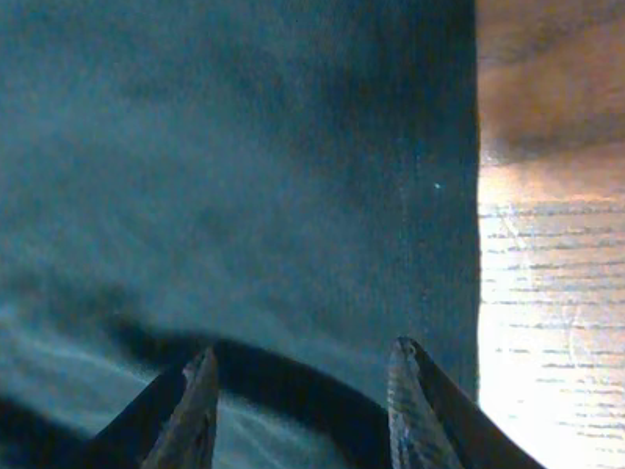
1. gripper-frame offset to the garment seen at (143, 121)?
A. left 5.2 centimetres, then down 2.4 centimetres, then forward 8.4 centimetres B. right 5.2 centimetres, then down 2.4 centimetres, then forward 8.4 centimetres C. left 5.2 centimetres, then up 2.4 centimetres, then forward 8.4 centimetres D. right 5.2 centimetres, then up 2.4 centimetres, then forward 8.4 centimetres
C.
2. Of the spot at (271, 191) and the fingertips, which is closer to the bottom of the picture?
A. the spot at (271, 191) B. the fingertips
B.
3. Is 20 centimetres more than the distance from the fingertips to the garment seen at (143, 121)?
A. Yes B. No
A.
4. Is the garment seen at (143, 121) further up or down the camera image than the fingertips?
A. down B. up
B.
